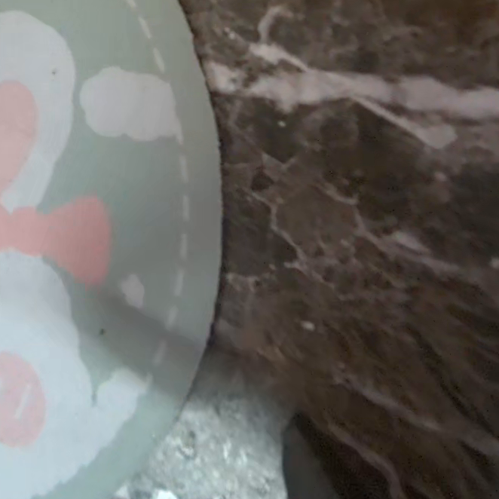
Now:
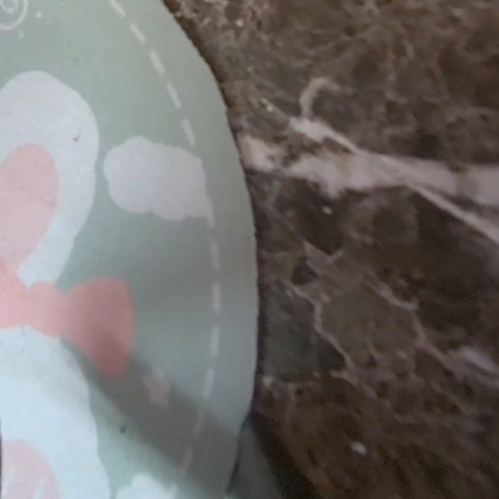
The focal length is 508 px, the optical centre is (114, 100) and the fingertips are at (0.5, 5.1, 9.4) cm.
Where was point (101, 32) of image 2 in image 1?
out of view
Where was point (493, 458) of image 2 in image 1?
[417, 321]
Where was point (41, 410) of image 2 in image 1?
[26, 323]
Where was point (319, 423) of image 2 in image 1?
[275, 308]
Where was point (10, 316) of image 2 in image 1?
out of view
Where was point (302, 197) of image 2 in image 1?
[260, 114]
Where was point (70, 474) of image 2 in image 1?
[54, 377]
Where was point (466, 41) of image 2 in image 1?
out of view
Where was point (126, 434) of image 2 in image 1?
[104, 335]
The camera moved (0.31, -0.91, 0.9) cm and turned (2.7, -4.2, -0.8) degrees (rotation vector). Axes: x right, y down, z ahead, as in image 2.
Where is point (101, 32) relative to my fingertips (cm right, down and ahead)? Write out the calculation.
In image 1: out of view, so can't triangulate
Depth by eye ≈ 12.0 cm
Right of the camera = (x − centre x) × depth / focal length = (101 − 114) × 12.0 / 508 = -0.3 cm
Down from the camera = (y − centre y) × depth / focal length = (32 − 100) × 12.0 / 508 = -1.6 cm
From the fingertips = (right, down, depth) − fingertips = (-0.3, -1.6, 12.0) − (0.5, 5.1, 9.4) = (-0.8, -6.7, 2.6) cm
Would the fingertips close on that exact spot? no
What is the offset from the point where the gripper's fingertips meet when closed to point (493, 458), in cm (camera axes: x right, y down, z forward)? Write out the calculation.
In image 1: (417, 321)
Lens distortion: small
Corrected for the turn = (417, 321) rotated by (-2.7, 4.2, 0.8) degrees = (474, 367)
Shift in y = 367 − 458 = -91 px
Pixels from centre = 367 − 100 = 267 px
Depth = (focal length × move down − pixels from centre × move ahead) / shift = (508 × (-0.91) − 267 × 0.9) / (-91) = (-462.28 − 240.3) / (-91) = -702.58 / (-91) = 7.7 cm
Right of the camera ≈ 5.8 cm
Down from the camera ≈ 5.1 cm
From the fingertips = (right, down, depth) − fingertips = (5.8, 5.1, 7.7) − (0.5, 5.1, 9.4) = (5.3, 0.0, -1.7) cm
Would the fingertips close on that exact spot? no
